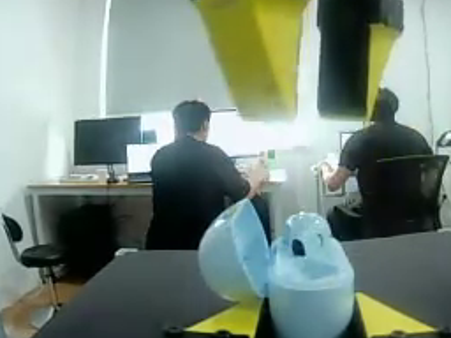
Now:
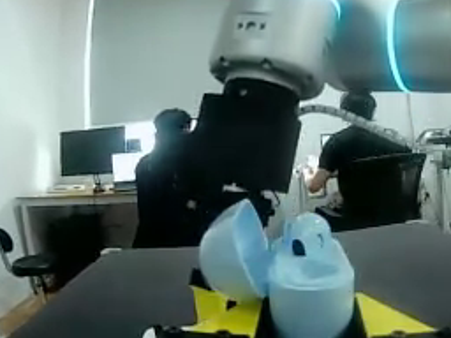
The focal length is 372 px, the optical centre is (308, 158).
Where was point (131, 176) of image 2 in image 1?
[146, 168]
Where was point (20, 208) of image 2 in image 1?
[31, 197]
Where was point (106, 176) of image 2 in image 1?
[120, 167]
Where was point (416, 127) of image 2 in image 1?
[437, 127]
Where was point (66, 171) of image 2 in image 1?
[79, 160]
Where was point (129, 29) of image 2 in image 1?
[148, 18]
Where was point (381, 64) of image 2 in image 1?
moved
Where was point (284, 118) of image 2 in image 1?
moved
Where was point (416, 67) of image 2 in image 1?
moved
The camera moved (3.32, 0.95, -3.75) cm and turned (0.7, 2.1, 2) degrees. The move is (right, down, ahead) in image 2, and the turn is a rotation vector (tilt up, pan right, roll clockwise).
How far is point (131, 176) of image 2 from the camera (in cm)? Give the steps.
Match in image 1: (146, 168)
Lens distortion: too large to triangulate
Estimated depth: about 210.0 cm
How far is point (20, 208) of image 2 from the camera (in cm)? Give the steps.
Match in image 1: (31, 197)
Lens distortion: too large to triangulate
Estimated depth: about 190.4 cm
